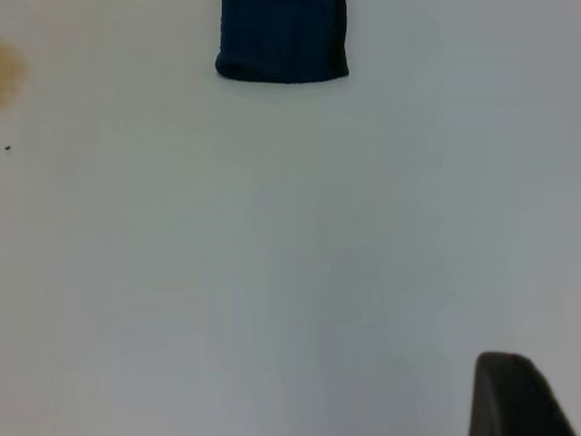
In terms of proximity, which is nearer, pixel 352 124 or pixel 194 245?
pixel 194 245

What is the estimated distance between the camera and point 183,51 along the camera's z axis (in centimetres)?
62.3

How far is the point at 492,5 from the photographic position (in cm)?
65.2

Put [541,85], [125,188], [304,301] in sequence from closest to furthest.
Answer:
[304,301] → [125,188] → [541,85]

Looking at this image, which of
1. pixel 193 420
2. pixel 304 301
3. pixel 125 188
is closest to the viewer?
pixel 193 420

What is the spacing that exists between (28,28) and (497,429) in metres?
0.614

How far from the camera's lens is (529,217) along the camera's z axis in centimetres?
54.5

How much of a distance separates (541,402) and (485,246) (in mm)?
437

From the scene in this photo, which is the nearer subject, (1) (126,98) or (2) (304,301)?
(2) (304,301)

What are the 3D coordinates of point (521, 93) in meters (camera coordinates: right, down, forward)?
(0.180, -0.097, 0.602)

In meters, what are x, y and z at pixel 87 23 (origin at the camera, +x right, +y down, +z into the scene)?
(-0.170, -0.163, 0.637)

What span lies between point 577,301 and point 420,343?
0.110 meters

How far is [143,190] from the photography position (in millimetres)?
553

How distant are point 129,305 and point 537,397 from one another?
422 mm

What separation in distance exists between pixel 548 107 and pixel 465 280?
169 millimetres

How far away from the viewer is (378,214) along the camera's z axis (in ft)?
1.787

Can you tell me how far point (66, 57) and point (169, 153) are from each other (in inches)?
5.19

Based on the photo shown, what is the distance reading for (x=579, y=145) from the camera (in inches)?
22.75

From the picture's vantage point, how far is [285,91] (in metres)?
0.603

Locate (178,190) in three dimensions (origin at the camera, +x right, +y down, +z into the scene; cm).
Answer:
(-8.1, -2.0, 55.3)

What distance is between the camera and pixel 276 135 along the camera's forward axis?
1.902ft

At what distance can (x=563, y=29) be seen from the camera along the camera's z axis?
2.093 ft

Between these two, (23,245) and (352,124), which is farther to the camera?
(352,124)
